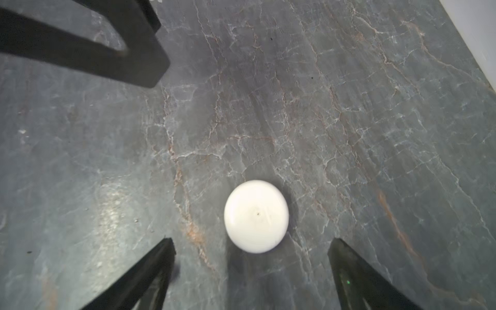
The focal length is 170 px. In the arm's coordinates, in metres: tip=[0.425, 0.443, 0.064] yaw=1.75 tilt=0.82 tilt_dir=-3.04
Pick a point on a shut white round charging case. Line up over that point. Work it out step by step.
Shut white round charging case: pixel (256, 216)
Going straight down, the gripper lands at: (244, 240)
Gap right in the picture ≈ 0.008 m
Gap up in the picture ≈ 0.016 m
Picture right, in the arm's axes = (cos(yaw), sin(yaw)) = (cos(1.75), sin(1.75)) = (-0.178, 0.984)
Picture up, in the arm's axes = (-sin(yaw), cos(yaw)) = (-0.984, -0.178)
Move = gap right × picture right + gap up × picture up = 0.008 × (-0.178, 0.984) + 0.016 × (-0.984, -0.178) = (-0.017, 0.005) m
Goal = tip + move = (0.425, 0.443) + (-0.017, 0.005) = (0.408, 0.448) m
Distance to move = √((-0.017)² + 0.005²) = 0.018 m
Lined up before moving (within 0.02 m)? 0.018 < 0.02, so yes
